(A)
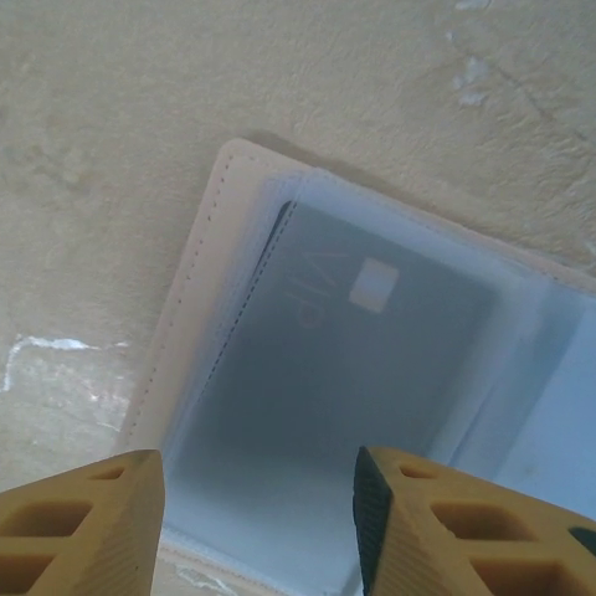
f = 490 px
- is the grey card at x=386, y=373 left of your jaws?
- no
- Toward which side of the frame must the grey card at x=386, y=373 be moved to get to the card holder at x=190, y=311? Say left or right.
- left
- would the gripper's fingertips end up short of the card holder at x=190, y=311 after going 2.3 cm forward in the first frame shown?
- yes
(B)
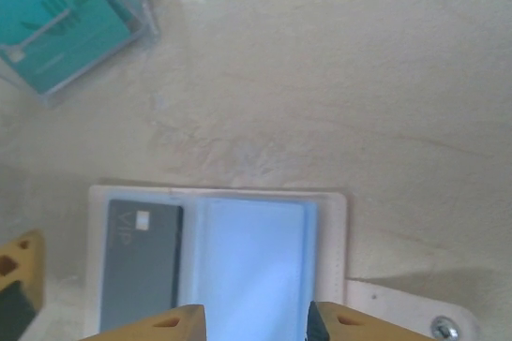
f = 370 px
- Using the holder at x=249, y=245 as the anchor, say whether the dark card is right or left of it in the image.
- left
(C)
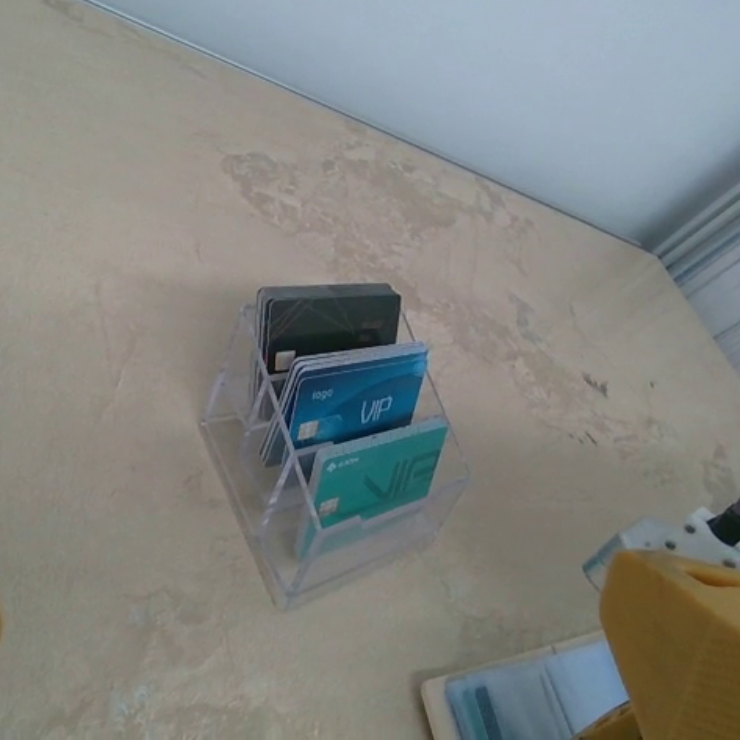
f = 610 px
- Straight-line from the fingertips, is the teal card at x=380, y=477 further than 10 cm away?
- yes
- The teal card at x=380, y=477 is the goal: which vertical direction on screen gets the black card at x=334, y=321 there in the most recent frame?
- down
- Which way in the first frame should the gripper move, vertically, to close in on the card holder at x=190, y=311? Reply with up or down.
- up
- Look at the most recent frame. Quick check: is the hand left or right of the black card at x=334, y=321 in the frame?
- left
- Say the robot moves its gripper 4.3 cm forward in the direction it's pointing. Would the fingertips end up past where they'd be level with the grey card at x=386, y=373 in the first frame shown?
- yes
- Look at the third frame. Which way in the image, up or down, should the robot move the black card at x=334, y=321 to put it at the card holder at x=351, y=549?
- down
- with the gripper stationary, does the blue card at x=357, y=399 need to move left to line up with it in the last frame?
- yes
